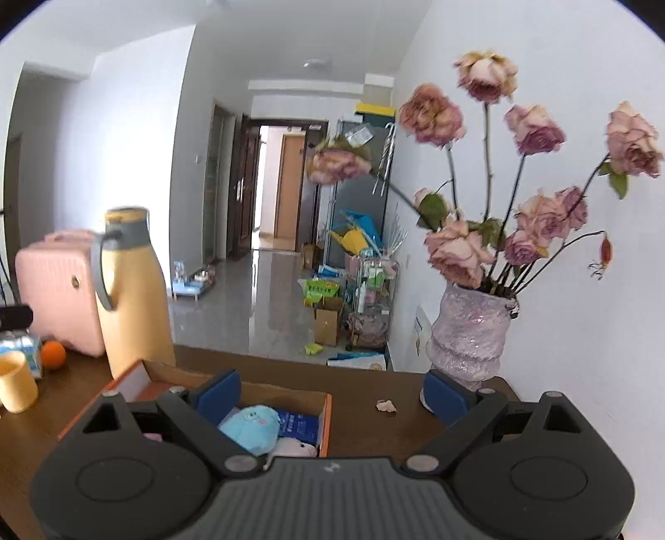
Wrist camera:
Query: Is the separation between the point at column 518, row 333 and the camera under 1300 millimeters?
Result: yes
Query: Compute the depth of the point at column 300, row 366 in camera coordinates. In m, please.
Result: I'd say 0.626 meters.
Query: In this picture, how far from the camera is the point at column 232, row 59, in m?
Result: Estimated at 2.773 meters.
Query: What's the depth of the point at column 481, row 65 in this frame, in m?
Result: It's roughly 0.234 meters from the lens.
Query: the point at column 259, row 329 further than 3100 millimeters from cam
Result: no
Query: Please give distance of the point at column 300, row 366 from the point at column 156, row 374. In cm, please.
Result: Estimated: 29.0 centimeters.
